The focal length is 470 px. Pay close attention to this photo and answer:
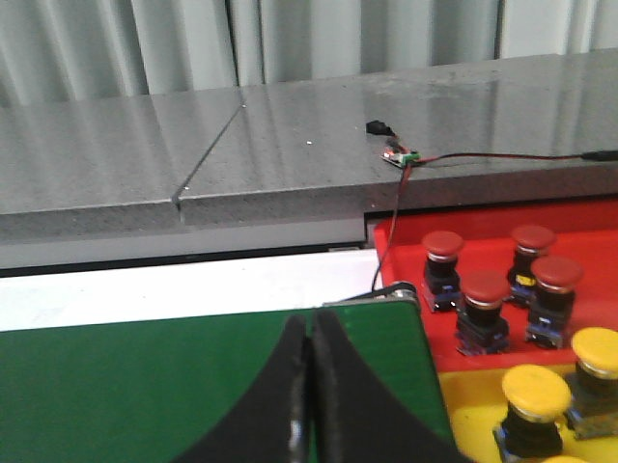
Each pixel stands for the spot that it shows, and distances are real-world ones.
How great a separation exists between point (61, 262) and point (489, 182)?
54.3 centimetres

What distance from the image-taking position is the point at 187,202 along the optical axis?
1.843 feet

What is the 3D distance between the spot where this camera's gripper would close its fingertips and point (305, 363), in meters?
0.03

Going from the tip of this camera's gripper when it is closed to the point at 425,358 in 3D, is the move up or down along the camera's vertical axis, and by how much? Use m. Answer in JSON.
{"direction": "down", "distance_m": 0.064}

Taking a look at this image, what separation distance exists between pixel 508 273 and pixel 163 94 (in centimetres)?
94.2

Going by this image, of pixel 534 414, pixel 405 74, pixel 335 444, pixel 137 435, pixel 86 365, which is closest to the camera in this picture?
pixel 335 444

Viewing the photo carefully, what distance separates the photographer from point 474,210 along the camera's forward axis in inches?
22.15

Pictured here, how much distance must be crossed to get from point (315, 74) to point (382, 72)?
175 millimetres

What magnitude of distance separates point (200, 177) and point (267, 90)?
0.48 m

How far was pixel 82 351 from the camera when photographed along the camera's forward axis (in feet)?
1.24

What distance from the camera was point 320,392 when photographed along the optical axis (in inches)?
3.47

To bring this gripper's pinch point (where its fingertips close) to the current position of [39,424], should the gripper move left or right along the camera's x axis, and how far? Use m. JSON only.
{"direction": "left", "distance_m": 0.181}

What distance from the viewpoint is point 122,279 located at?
59.6cm

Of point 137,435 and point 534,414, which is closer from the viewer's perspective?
point 534,414

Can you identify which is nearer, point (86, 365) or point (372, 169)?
point (86, 365)

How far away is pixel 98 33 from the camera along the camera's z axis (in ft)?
3.69

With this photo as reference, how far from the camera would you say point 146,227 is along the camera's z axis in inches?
22.81

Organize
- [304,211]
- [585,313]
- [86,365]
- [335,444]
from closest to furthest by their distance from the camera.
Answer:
[335,444]
[86,365]
[585,313]
[304,211]

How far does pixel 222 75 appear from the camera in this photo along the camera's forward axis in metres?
1.11

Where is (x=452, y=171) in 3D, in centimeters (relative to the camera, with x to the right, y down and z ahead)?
(16.7, -5.6, 54.3)

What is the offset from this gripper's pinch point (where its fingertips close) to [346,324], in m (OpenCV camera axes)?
(0.028, 0.049, 0.253)

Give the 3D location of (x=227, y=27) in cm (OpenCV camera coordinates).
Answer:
(-17.7, -43.4, 107.5)

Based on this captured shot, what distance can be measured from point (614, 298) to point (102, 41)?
1142 millimetres

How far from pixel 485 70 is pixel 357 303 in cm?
77.0

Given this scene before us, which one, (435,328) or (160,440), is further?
(435,328)

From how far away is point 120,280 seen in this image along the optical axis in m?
0.60

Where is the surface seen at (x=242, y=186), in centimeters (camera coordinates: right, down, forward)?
(-7.6, -4.1, 57.0)
